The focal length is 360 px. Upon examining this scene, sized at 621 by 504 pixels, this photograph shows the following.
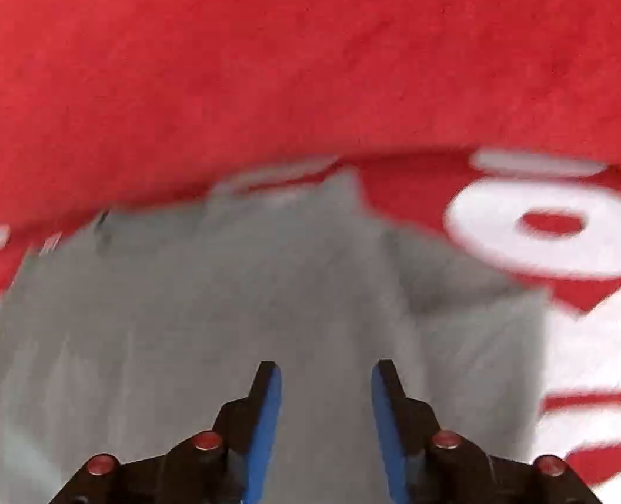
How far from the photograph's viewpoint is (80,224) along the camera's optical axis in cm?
29.3

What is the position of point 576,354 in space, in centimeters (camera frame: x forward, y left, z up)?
(14.4, -13.7, -5.0)

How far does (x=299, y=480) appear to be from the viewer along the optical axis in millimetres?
159

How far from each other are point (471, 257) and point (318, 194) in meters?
0.104

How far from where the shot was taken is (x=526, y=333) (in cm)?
15.5

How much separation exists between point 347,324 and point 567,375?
122 mm

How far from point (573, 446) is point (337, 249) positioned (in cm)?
17.2

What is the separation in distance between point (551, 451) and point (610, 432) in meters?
0.037

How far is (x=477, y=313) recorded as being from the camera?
0.169 m

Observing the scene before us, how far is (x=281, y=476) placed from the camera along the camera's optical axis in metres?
0.163

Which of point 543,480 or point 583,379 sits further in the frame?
point 583,379

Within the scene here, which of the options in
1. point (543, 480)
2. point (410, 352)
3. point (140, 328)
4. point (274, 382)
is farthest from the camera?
point (140, 328)

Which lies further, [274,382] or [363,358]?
[363,358]

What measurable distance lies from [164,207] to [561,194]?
281mm

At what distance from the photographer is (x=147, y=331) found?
9.07 inches

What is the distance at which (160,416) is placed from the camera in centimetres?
19.9

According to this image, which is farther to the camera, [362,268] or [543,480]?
[362,268]

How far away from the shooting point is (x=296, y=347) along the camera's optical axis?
0.192 meters

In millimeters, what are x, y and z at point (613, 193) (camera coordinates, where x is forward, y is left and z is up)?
(175, -198, 44)

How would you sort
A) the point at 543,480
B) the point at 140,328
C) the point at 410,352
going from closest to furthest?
the point at 543,480, the point at 410,352, the point at 140,328

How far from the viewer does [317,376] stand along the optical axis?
18.1cm

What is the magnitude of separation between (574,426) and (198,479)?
17.2cm

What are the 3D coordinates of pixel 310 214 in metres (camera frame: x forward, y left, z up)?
(0.229, 0.000, 0.024)
